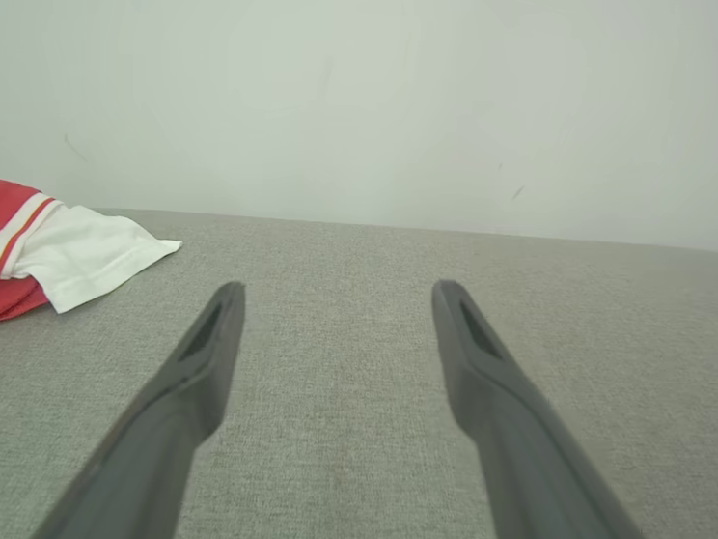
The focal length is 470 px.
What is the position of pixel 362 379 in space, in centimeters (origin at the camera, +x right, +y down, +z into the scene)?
(0.2, 6.3, 26.4)

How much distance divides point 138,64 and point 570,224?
60.5cm

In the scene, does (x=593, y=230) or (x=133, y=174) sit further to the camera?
(x=593, y=230)

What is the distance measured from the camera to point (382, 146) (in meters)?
0.61

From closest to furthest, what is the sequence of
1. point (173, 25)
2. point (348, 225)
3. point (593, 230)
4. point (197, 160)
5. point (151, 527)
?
1. point (151, 527)
2. point (348, 225)
3. point (173, 25)
4. point (197, 160)
5. point (593, 230)

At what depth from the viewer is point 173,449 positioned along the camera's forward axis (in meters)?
0.07

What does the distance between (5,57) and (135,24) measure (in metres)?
0.17

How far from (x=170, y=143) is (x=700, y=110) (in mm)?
683

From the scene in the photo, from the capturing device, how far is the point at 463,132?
607 mm

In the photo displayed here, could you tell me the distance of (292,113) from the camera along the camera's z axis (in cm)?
58.2

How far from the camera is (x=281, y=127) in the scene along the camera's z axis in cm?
58.8

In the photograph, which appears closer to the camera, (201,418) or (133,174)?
(201,418)

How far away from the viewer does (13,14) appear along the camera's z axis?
20.08 inches

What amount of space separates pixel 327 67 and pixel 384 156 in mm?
129

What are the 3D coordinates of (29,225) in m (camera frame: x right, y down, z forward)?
(-0.236, -0.032, 0.316)

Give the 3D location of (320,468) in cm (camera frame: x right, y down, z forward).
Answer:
(-1.8, 9.4, 21.4)

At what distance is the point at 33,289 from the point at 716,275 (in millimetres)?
573

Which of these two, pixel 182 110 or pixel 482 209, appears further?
pixel 482 209

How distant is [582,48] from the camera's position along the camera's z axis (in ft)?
1.88

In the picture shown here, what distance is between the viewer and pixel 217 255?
0.38 metres

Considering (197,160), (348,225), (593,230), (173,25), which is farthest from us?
(593,230)

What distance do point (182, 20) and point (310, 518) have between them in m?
0.55

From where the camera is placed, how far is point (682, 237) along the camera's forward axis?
0.69m
